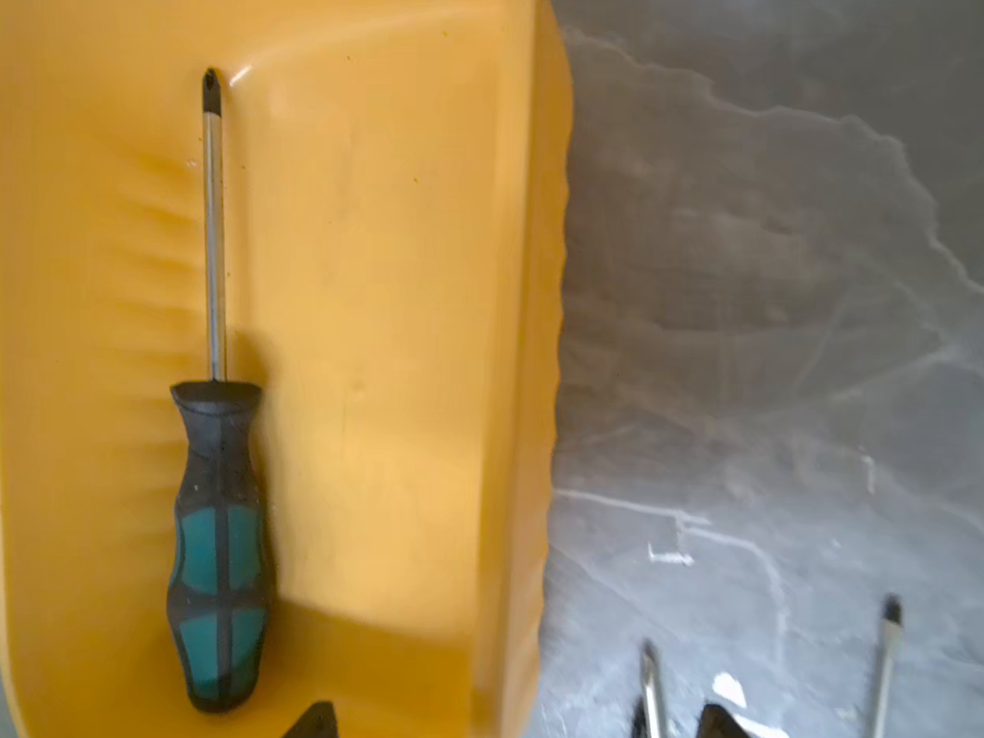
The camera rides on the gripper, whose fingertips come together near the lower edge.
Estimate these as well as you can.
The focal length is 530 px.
Prompt: how much further does the gripper need to advance to be level with the teal-handled screwdriver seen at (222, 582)
Answer in millimeters. A rough figure will do. Say it as you would aloud.
Response: seventy-seven millimetres

Prompt: What's the left-right separation from the fingertips to the teal-handled screwdriver? Answer in millimeters. A rough figure will do. Say it as you would aloud.
Response: left by ninety-five millimetres

